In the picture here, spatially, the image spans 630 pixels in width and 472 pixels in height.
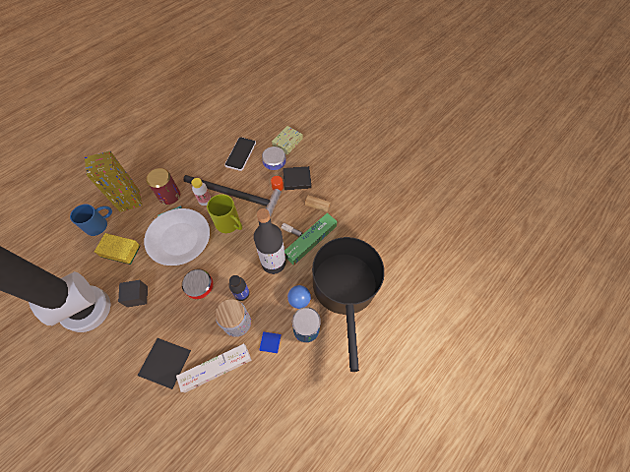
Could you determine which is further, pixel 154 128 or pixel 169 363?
pixel 154 128

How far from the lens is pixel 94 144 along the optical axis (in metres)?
1.302

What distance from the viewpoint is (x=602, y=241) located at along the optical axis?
3.815ft

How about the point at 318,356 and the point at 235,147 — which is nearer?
the point at 318,356

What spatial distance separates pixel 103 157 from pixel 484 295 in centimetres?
119.6

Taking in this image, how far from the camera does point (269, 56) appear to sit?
1.541 m

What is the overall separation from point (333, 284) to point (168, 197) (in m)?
0.604

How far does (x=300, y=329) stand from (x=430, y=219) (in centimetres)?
58.9

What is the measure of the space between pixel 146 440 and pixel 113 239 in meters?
0.573

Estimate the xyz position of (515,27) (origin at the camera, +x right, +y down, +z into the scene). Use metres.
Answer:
(0.946, -0.988, 1.671)

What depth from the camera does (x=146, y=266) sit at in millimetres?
1089

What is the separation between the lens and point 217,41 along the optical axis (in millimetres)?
1578

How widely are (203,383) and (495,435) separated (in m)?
0.765

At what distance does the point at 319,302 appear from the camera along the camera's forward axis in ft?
3.446

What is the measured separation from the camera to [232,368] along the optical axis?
3.100 feet

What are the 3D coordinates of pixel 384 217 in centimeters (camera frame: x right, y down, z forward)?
(23.3, -6.1, 118.6)

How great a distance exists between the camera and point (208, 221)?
1.165 metres

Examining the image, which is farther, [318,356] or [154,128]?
[154,128]

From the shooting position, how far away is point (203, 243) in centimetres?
111.0

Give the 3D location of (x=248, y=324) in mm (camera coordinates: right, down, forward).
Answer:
(-184, 243, 978)

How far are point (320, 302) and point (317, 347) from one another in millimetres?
128
